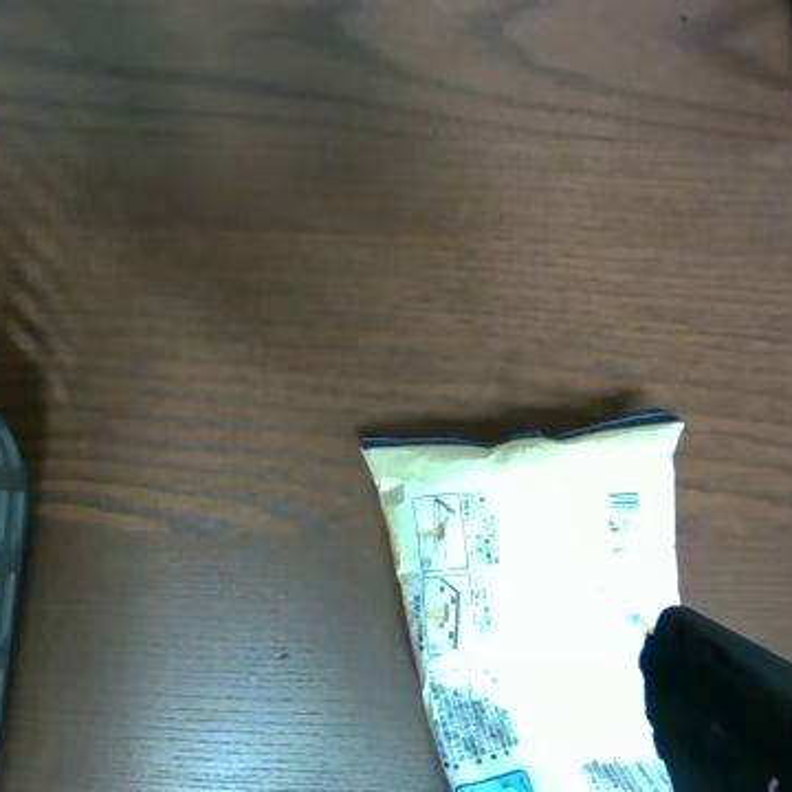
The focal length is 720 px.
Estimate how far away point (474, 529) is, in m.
0.287
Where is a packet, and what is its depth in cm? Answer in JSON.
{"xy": [531, 518], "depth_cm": 28.7}
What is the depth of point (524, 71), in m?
0.359
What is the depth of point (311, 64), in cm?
35.9
